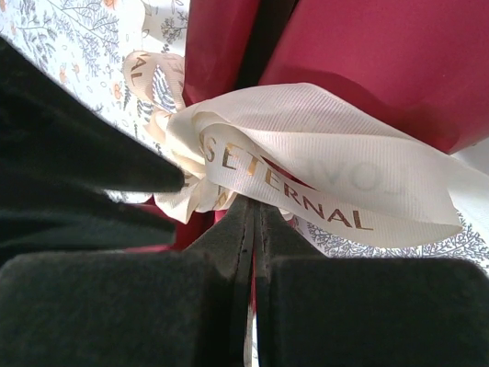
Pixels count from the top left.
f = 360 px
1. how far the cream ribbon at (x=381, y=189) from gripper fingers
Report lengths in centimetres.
5.7cm
